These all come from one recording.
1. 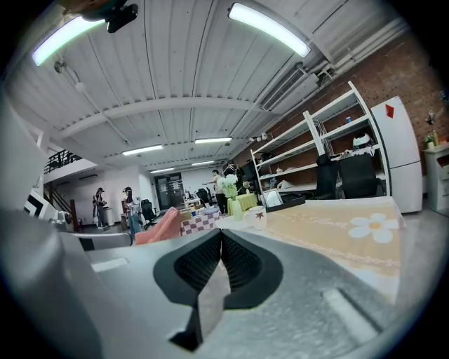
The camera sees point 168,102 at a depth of 1.65 m.
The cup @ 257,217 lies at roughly 0.41 m from the camera.
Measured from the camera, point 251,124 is 3.36 m away.
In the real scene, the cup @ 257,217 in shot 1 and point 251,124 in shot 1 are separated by 3.65 m, point to point.
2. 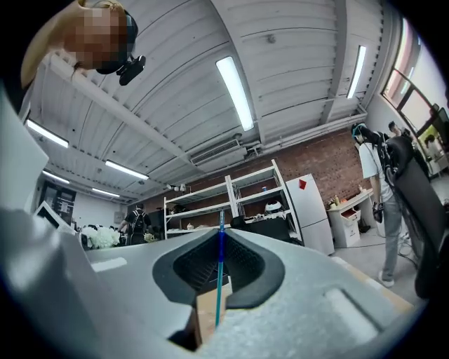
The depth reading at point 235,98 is 1.22 m.
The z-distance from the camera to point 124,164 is 2.44 m.
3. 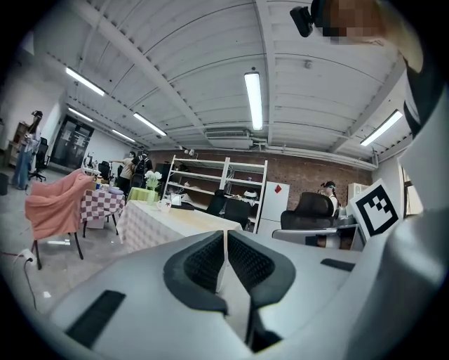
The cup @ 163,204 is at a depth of 0.68 m.
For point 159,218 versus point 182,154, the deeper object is point 182,154.
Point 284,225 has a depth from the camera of 0.64 m.
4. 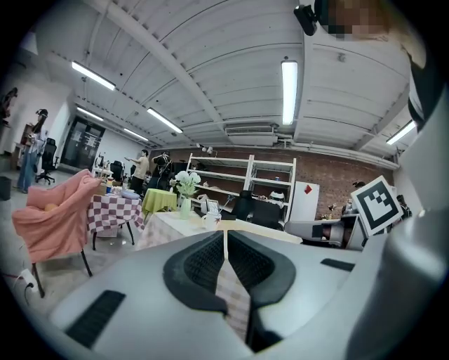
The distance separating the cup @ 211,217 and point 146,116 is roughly 4.15 m.
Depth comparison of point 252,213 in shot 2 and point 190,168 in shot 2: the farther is point 190,168 in shot 2.
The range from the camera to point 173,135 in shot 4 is 3.32 m.
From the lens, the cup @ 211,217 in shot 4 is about 0.49 m away.
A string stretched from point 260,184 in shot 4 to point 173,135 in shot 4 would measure 3.24 m.
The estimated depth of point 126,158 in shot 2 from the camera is 2.28 m.
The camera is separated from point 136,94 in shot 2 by 1.13 m.
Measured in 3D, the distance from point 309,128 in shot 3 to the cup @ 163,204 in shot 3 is 3.06 m.
